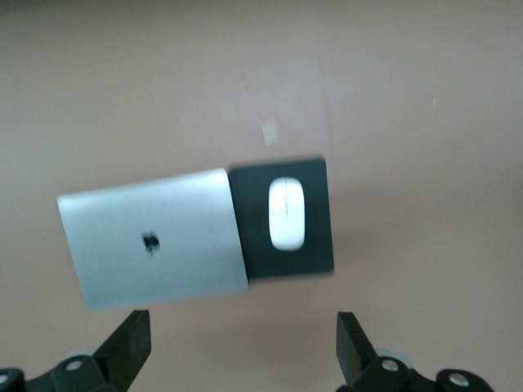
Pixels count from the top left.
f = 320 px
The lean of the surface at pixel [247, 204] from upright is 89 degrees.
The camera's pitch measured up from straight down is 11 degrees.
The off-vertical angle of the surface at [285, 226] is 88 degrees.
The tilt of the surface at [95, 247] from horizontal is 1 degree.
